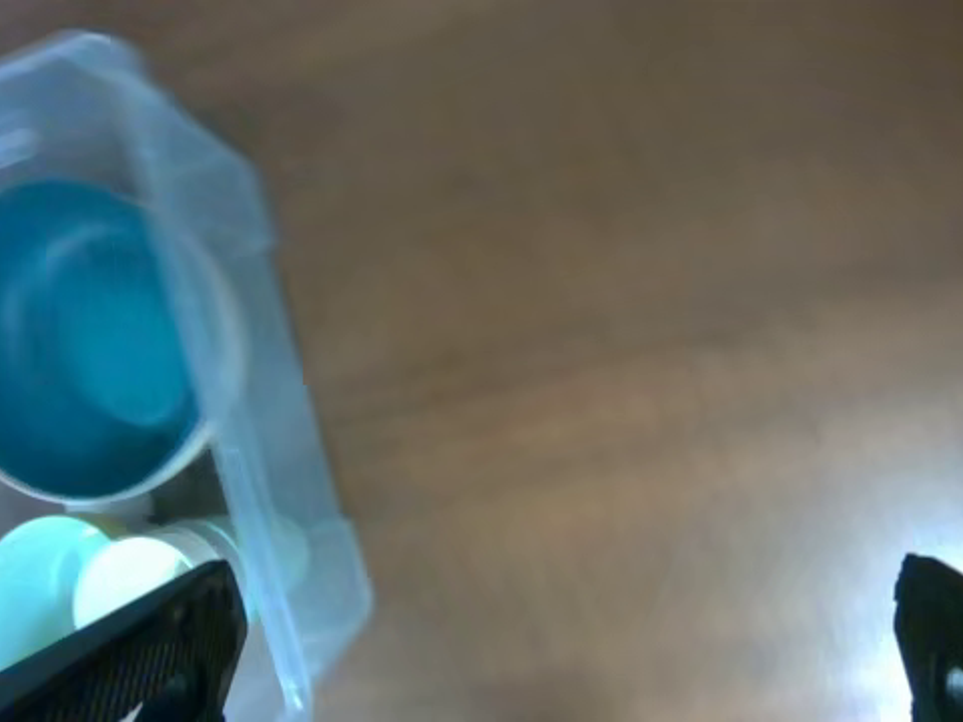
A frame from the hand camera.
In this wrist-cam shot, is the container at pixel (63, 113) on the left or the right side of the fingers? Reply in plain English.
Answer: In this image, the container at pixel (63, 113) sits on the gripper's left.
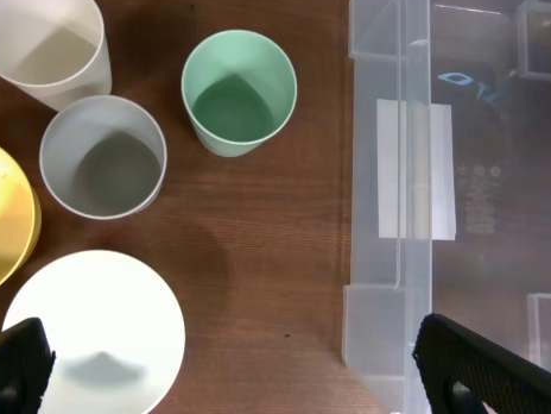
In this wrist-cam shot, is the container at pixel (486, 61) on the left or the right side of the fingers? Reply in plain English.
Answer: In this image, the container at pixel (486, 61) sits on the gripper's right.
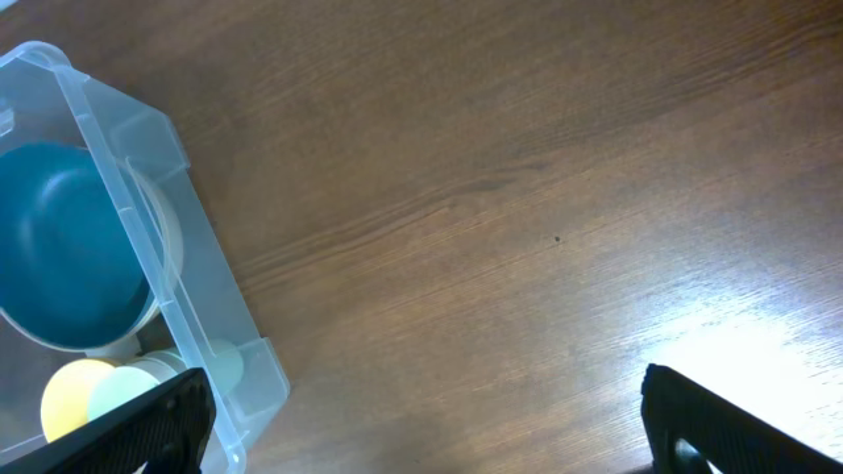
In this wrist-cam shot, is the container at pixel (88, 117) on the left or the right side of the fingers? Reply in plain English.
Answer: In this image, the container at pixel (88, 117) sits on the gripper's left.
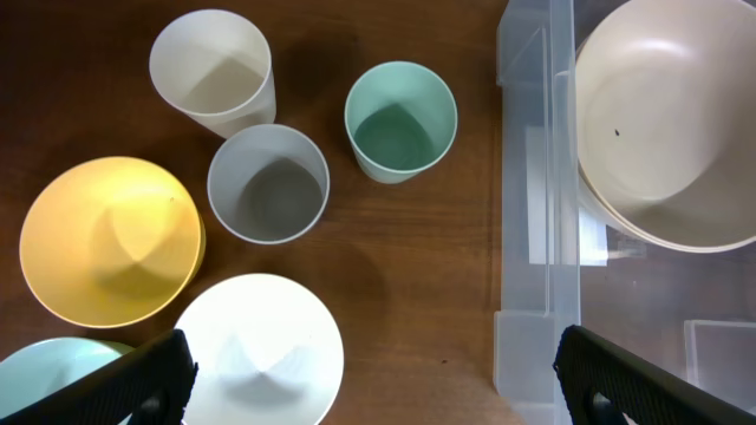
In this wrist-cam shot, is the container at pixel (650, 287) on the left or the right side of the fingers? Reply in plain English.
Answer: In this image, the container at pixel (650, 287) sits on the gripper's right.
